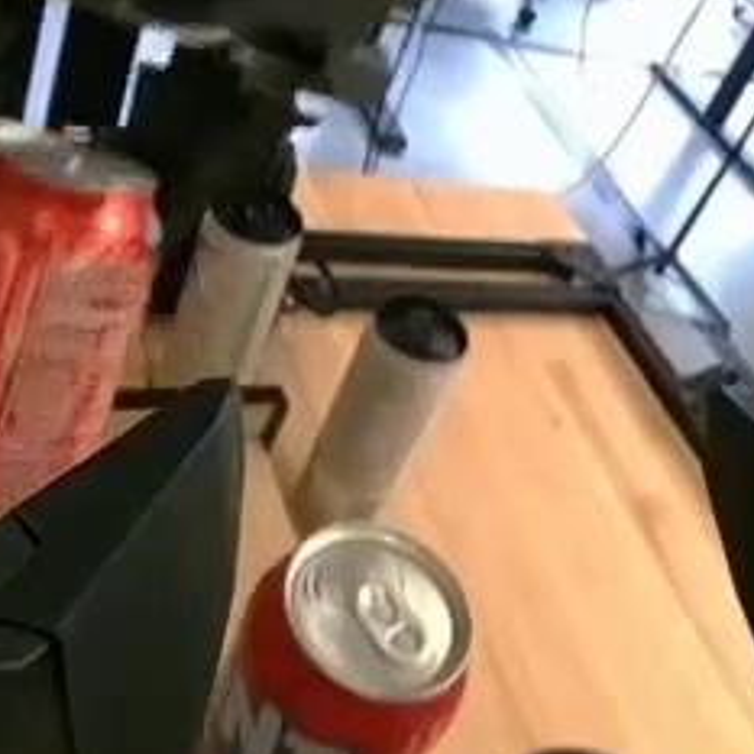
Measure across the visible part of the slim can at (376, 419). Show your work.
Physical size: about 5.2 cm
Opposite edges: (335, 399), (419, 441)
Size in pixels = sqrt((419 - 335)^2 + (441 - 399)^2) = 94 px
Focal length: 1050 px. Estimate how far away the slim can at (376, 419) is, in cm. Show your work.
Distance = focal length * physical size / size in pixels = 1050 * 5.2 / 94 = 58.1 cm
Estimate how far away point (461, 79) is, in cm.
332.0
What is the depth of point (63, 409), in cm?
27.0
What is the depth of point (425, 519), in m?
0.68
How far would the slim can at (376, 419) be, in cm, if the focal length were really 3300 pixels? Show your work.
Distance = focal length * physical size / size in pixels = 3300 * 5.2 / 94 = 182.6 cm
